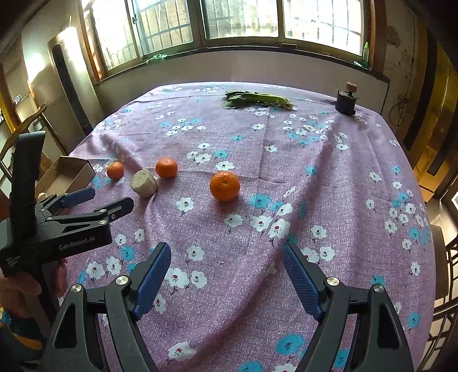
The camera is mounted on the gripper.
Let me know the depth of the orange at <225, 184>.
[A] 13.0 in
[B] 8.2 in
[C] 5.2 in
[B]

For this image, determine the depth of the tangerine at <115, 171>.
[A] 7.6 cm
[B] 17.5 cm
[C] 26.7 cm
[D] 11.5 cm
[C]

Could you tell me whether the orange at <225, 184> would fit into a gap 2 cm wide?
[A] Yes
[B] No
[B]

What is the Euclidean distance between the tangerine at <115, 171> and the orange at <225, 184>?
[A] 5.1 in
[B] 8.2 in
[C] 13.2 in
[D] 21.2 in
[B]

